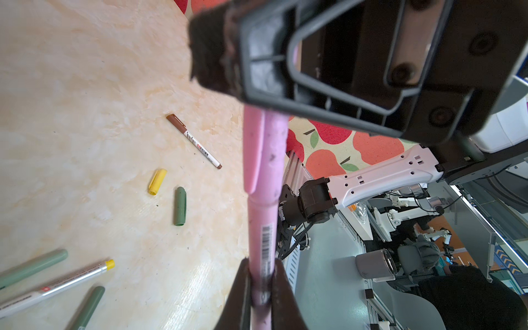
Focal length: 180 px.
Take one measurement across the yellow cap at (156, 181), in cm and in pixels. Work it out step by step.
Real span ≈ 4.1 cm
Edges: (150, 194), (162, 169)
Span in the image = √((162 - 150)² + (194 - 169)²) = 28 px
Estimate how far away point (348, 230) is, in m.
0.818
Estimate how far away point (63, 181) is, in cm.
21.4
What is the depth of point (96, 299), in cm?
18.9
